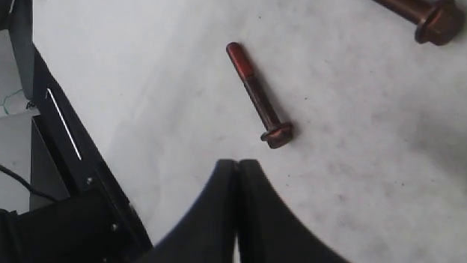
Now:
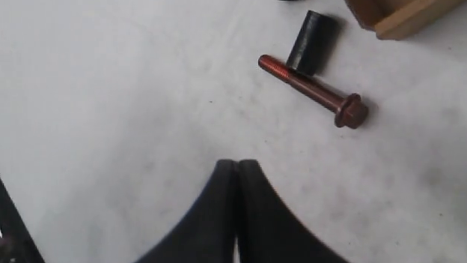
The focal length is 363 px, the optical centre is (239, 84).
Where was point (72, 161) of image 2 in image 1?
[130, 87]
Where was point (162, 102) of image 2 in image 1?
[207, 21]
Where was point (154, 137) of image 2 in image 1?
[202, 60]
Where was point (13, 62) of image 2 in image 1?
out of view
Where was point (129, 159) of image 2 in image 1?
[180, 84]
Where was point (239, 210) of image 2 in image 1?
on the gripper
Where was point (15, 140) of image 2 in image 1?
[79, 68]
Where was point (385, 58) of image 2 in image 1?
out of view
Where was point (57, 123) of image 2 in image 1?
[112, 49]
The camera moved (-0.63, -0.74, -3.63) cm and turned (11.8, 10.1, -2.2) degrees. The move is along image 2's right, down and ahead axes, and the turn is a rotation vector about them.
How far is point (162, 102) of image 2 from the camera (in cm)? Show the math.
Match in image 1: (207, 21)
Lens distortion: small
Without the rotation = (207, 21) rotated by (-11.8, -10.1, 2.2) degrees = (143, 93)
Disparity in x = 143 - 162 = -19 px
Pixels from centre = 143 - 239 = -96 px
Depth = (focal length * move right - pixels from centre * move ahead) / disparity = (363 * (-0.63) - (-96) * (-3.63)) / (-19) = (-228.69 - 348.48) / (-19) = -577.17 / (-19) = 30.4 cm
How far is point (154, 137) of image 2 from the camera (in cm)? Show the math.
Match in image 1: (202, 60)
Lens distortion: small
Without the rotation = (202, 60) rotated by (-11.8, -10.1, 2.2) degrees = (134, 133)
Disparity in x = 134 - 154 = -20 px
Pixels from centre = 134 - 239 = -105 px
Depth = (focal length * move right - pixels from centre * move ahead) / disparity = (363 * (-0.63) - (-105) * (-3.63)) / (-20) = (-228.69 - 381.15) / (-20) = -609.84 / (-20) = 30.5 cm
